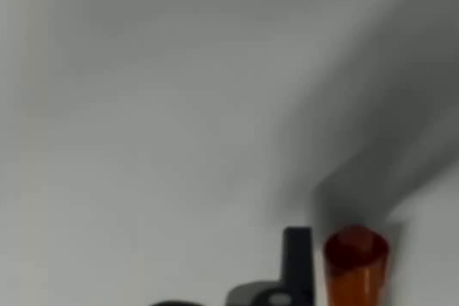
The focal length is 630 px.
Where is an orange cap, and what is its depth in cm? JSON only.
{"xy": [356, 249], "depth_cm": 17.6}
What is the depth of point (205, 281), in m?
0.196
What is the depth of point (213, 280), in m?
0.196
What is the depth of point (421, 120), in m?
0.166
